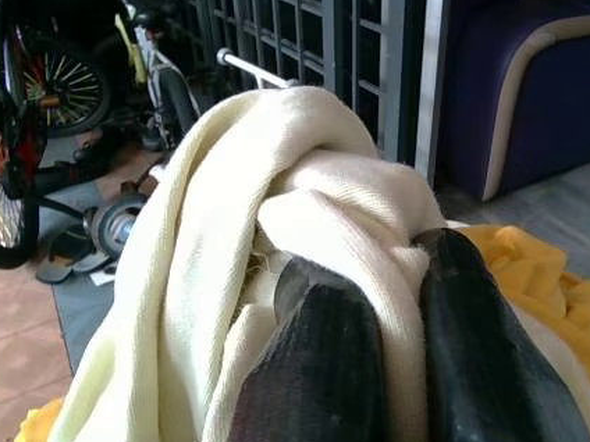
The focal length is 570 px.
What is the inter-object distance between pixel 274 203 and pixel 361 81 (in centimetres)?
100.8

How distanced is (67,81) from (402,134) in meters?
1.026

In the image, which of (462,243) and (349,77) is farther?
(349,77)

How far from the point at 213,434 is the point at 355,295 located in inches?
1.36

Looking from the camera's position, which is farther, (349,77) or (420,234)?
(349,77)

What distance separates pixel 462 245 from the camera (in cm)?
8.0

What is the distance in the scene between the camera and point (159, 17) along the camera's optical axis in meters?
1.283

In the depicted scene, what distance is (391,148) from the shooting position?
1013 millimetres

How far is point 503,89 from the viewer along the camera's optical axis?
1.076 metres

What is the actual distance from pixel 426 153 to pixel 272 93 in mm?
1010

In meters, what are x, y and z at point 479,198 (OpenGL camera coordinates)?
(0.410, 0.051, -1.223)

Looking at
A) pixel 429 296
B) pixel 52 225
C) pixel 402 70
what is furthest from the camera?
pixel 52 225

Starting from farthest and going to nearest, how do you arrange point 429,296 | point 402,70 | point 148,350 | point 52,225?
point 52,225
point 402,70
point 148,350
point 429,296

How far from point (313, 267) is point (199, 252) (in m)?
0.029

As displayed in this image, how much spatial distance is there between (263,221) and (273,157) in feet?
0.037

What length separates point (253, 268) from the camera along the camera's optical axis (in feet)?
0.306

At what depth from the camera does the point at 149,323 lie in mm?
103

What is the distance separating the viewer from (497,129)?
1.123 meters

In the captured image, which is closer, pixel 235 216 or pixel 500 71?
pixel 235 216

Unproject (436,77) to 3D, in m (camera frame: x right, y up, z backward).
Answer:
(0.257, 0.262, -1.004)

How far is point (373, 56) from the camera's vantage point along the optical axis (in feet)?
3.318

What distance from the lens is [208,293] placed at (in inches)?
3.82

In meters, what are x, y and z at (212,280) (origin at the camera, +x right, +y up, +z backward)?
(-0.014, -0.010, -0.097)
